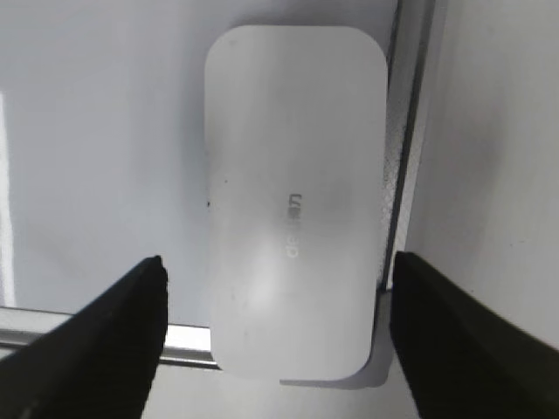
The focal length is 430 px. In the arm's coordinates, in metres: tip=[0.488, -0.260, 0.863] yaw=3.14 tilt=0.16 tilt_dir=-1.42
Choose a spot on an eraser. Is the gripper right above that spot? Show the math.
Eraser: pixel (296, 201)
Spot straight below the gripper: (277, 249)
Error right in the image ≈ 0.006 m
Error up in the image ≈ 0.017 m
Image right, in the arm's axes = (cos(yaw), sin(yaw)) = (cos(3.14), sin(3.14)) = (-1.000, 0.002)
Image up, in the arm's axes = (-sin(yaw), cos(yaw)) = (-0.002, -1.000)
Move = error right · image right + error up · image up = 0.006 · (-1.000, 0.002) + 0.017 · (-0.002, -1.000) = (-0.006, -0.017) m
Target = tip + move = (0.488, -0.260) + (-0.006, -0.017) = (0.482, -0.277) m
Distance to move = √((-0.006)² + (-0.017)²) = 0.018 m
Lined up (within 0.02 m)? 0.018 < 0.02, so yes
